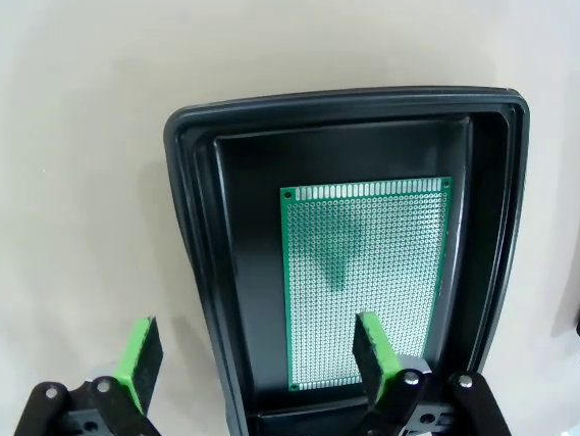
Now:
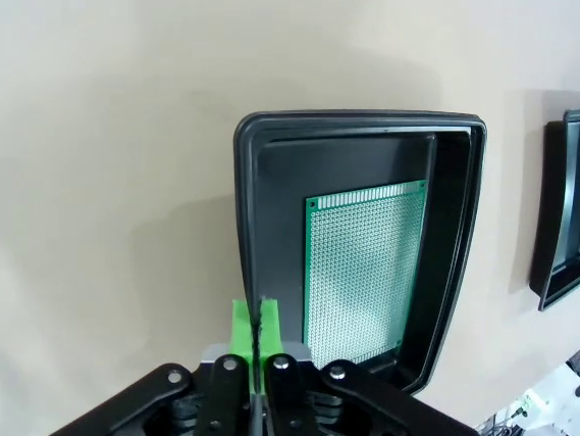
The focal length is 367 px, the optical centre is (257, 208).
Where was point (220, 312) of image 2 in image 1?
[162, 333]
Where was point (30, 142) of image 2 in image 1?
out of view
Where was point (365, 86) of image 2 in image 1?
[357, 48]
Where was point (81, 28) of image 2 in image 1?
[4, 1]
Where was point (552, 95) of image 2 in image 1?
out of view
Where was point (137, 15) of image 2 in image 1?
out of view
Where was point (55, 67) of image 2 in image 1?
out of view
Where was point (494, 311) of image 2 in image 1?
[531, 356]
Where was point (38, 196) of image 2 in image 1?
out of view
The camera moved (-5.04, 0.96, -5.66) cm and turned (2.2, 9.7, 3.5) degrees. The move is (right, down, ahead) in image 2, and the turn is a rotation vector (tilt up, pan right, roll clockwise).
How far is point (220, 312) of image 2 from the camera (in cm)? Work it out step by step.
Same point in image 1: (162, 333)
Lens distortion: too large to triangulate
Estimated depth ≈ 22.0 cm
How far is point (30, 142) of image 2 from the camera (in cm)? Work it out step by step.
Same point in image 1: out of view, so can't triangulate
Estimated depth ≈ 16.8 cm
